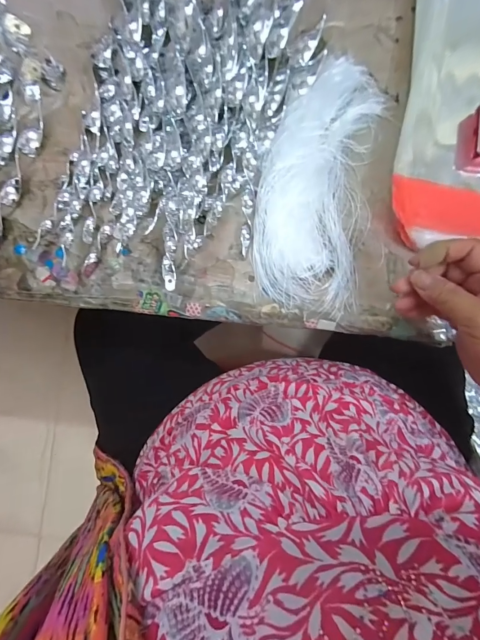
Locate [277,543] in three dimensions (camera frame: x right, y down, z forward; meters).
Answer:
(0.020, 0.121, 0.183)

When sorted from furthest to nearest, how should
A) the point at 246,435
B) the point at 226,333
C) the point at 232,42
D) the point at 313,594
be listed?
1. the point at 226,333
2. the point at 232,42
3. the point at 246,435
4. the point at 313,594

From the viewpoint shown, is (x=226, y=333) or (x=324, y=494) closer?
(x=324, y=494)

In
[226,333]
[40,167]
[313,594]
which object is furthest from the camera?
[226,333]

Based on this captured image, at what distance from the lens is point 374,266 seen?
348 millimetres

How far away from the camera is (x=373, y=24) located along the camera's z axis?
0.38m

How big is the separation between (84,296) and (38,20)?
332mm

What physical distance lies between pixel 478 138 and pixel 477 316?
0.650 ft

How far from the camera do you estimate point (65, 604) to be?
0.624ft

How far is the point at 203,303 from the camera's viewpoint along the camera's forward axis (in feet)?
1.17

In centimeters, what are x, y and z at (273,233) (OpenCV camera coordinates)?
(3.4, -8.9, 35.0)

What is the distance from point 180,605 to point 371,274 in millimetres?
308

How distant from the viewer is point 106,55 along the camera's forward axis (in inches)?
14.37

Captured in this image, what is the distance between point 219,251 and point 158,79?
18.8cm

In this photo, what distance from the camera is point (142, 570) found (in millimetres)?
193

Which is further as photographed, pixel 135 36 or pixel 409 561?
pixel 135 36

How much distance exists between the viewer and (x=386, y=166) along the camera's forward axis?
0.36 m

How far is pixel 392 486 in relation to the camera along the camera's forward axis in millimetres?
208

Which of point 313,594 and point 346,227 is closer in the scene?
point 313,594

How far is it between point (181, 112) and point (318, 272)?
204 millimetres

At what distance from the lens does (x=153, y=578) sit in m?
0.18

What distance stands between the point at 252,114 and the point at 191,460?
32.9 cm

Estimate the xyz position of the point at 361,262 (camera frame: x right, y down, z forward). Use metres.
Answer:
(0.125, -0.059, 0.349)
